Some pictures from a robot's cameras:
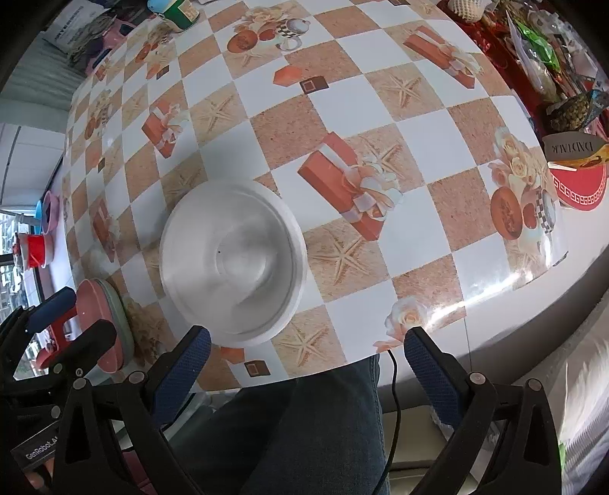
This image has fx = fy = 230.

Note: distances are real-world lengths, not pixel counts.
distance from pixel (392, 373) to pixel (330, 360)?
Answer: 72.6 centimetres.
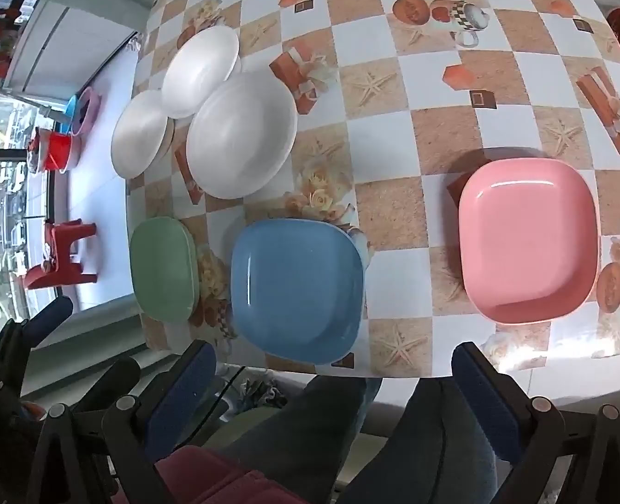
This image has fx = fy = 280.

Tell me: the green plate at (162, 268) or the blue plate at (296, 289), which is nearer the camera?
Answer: The blue plate.
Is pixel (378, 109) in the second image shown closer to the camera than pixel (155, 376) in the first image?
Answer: No.
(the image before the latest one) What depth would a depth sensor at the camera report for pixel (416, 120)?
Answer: 17.4 centimetres.
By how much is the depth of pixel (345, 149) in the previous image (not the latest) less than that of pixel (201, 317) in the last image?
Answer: 16.4 centimetres.
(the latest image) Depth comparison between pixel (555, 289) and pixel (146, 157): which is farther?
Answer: Pixel (146, 157).
